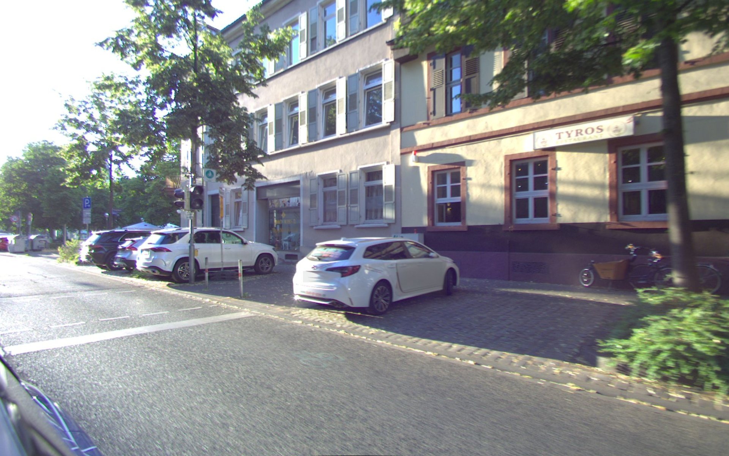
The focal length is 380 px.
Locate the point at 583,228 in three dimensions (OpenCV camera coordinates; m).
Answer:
(6.07, 0.06, 10.23)

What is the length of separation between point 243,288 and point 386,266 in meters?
5.17

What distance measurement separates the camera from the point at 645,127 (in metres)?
9.41

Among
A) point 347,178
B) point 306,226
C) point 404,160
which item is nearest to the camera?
point 404,160

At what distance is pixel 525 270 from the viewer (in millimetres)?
11203

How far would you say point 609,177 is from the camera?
9882 mm

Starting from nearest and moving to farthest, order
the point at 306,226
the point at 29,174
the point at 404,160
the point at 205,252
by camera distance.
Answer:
the point at 205,252 < the point at 404,160 < the point at 306,226 < the point at 29,174

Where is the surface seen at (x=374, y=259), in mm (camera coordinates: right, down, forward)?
(302, 615, 7246)

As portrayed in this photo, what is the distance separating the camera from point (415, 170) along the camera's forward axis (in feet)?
45.4

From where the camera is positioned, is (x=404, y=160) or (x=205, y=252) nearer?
(x=205, y=252)

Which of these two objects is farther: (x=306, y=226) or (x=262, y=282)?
(x=306, y=226)

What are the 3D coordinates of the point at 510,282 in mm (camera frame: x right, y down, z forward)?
(4386, 1581, 10941)

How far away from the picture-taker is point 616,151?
978 cm

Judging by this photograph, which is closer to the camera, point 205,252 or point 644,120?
point 644,120

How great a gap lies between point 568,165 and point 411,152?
5.28m

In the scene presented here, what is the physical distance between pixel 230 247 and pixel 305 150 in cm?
650

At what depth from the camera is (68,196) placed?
33.0 metres

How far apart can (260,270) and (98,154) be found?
1370 centimetres

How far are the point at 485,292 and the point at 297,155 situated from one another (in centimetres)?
1184

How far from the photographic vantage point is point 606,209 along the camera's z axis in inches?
389

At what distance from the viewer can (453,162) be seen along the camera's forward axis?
1281cm

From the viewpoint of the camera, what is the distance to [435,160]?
43.6 feet

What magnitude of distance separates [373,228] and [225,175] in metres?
6.12
